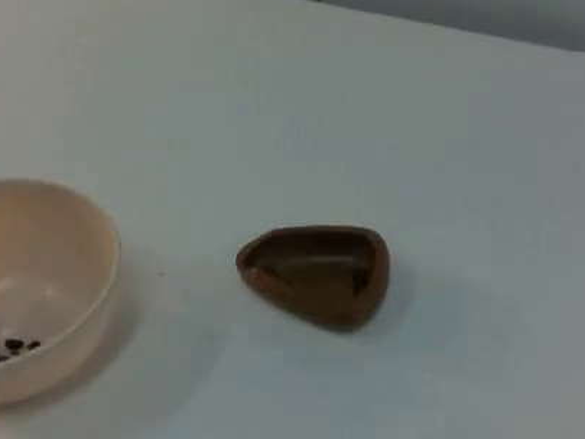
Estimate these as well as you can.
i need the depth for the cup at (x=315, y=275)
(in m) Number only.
0.542

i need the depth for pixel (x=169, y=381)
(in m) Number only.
0.498

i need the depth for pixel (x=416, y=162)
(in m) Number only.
0.637

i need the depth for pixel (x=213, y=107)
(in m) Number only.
0.693

